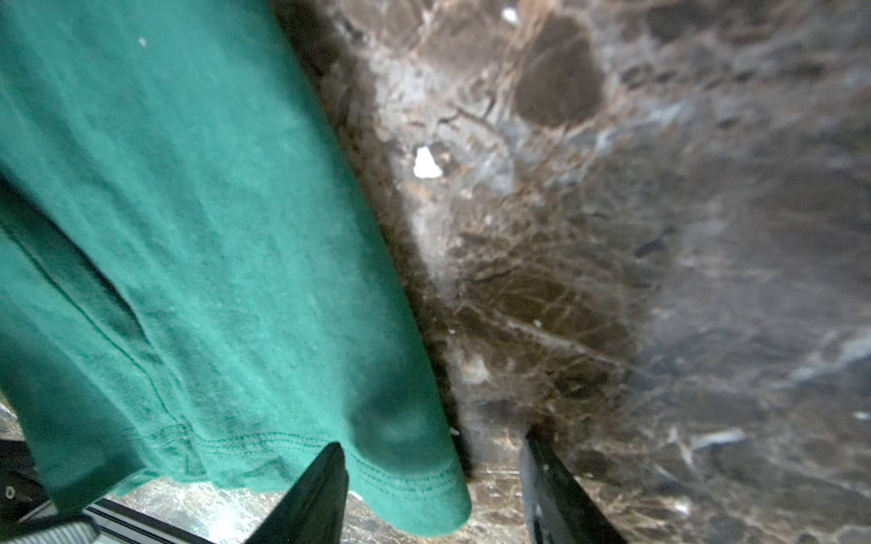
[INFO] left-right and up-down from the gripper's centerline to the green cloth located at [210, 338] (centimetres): left by 7.7; up by 2.3
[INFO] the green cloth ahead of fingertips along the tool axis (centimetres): 2.2
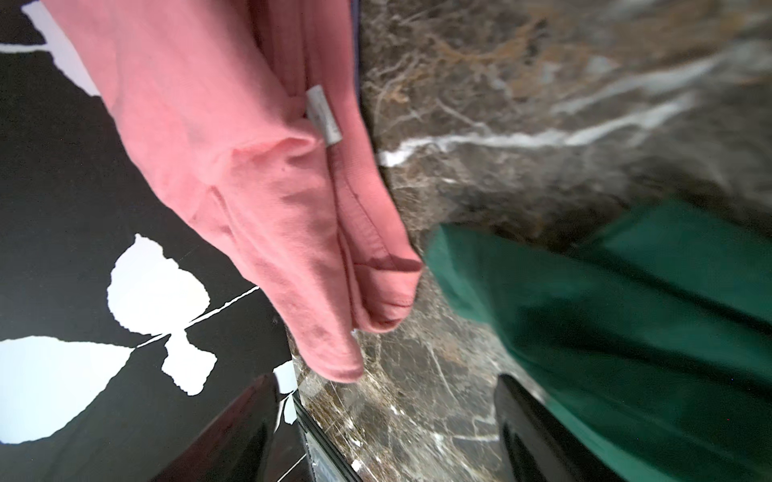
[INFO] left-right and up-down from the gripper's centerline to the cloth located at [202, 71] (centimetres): left by 6.5; up by 9.3
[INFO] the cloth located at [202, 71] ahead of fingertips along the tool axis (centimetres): 5.3
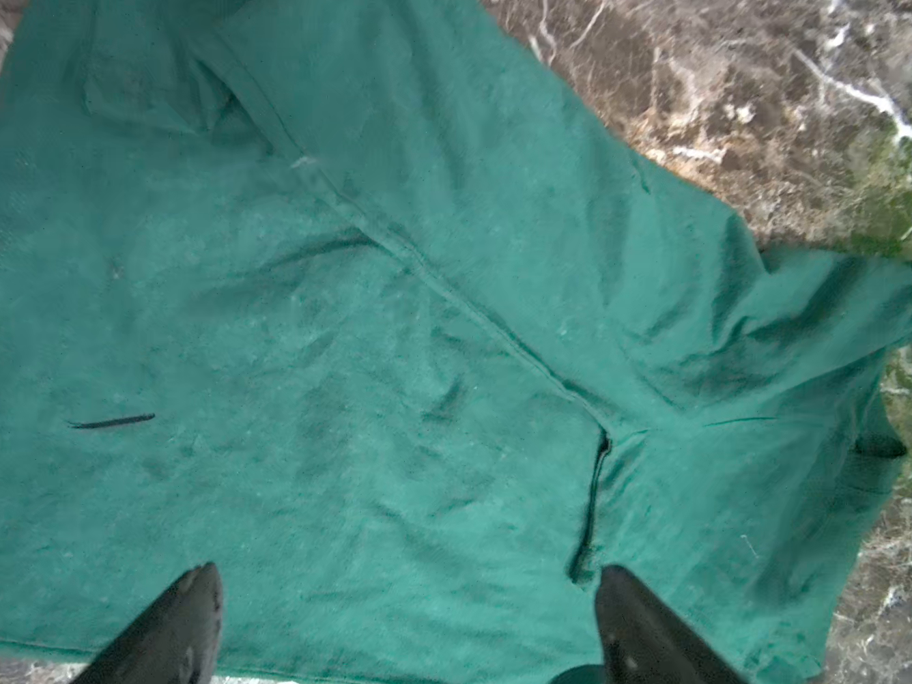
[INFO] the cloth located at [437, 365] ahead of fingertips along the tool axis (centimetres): 15.4
